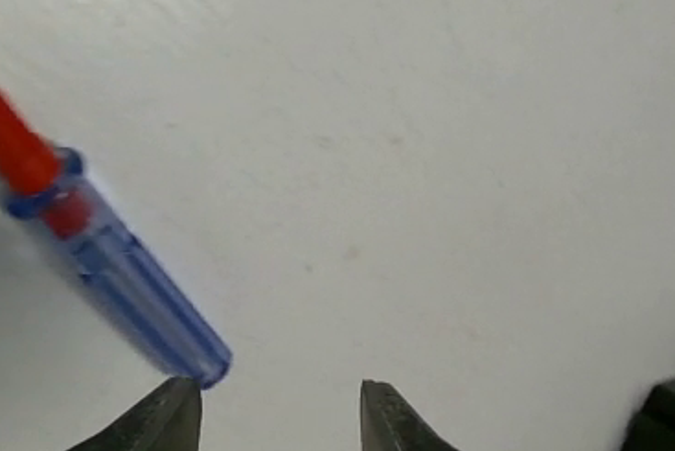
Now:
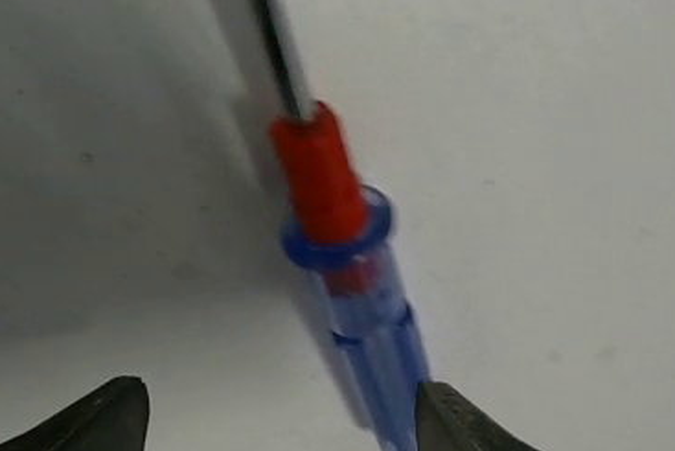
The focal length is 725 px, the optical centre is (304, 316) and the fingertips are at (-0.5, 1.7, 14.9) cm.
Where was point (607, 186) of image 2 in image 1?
[274, 108]
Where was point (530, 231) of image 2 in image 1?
[228, 159]
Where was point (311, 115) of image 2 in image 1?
out of view
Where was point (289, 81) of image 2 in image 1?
out of view
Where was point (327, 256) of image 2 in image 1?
[36, 202]
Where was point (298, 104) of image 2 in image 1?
out of view
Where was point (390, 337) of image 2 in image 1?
[127, 264]
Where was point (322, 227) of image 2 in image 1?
[21, 179]
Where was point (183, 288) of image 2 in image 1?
out of view
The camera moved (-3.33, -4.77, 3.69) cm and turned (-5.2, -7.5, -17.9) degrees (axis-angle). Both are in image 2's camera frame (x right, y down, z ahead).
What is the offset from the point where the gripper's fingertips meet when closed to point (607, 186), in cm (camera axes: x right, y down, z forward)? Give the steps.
Match in image 1: (274, 108)
Lens distortion: small
Without the rotation = (274, 108) rotated by (5.2, 7.5, 17.9) degrees = (447, 49)
Parallax in x = 447 - 607 = -160 px
Pixels from centre = 447 - 304 = 143 px
Depth = (focal length · move right - pixels from centre · move ahead) / parallax = (725 · (-3.33) - 143 · 3.69) / (-160) = (-2414.25 - 527.67) / (-160) = -2941.92 / (-160) = 18.4 cm
Right of the camera = (x - centre x) · depth / focal length = (607 - 304) · 18.4 / 725 = 7.7 cm
Down from the camera = (y - centre y) · depth / focal length = (186 - 316) · 18.4 / 725 = -3.3 cm
From the fingertips = (right, down, depth) - fingertips = (7.7, -3.3, 18.4) - (-0.5, 1.7, 14.9) = (8.2, -5.0, 3.5) cm
Between the fingers? no
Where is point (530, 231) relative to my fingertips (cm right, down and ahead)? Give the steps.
Match in image 1: (228, 159)
Lens distortion: small
Without the rotation = (228, 159) rotated by (5.2, 7.5, 17.9) degrees = (385, 88)
Parallax in x = 385 - 530 = -145 px
Pixels from centre = 385 - 304 = 81 px
Depth = (focal length · move right - pixels from centre · move ahead) / parallax = (725 · (-3.33) - 81 · 3.69) / (-145) = (-2414.25 - 298.89) / (-145) = -2713.14 / (-145) = 18.7 cm
Right of the camera = (x - centre x) · depth / focal length = (530 - 304) · 18.7 / 725 = 5.8 cm
Down from the camera = (y - centre y) · depth / focal length = (231 - 316) · 18.7 / 725 = -2.2 cm
From the fingertips = (right, down, depth) - fingertips = (5.8, -2.2, 18.7) - (-0.5, 1.7, 14.9) = (6.3, -3.9, 3.8) cm
Between the fingers? no
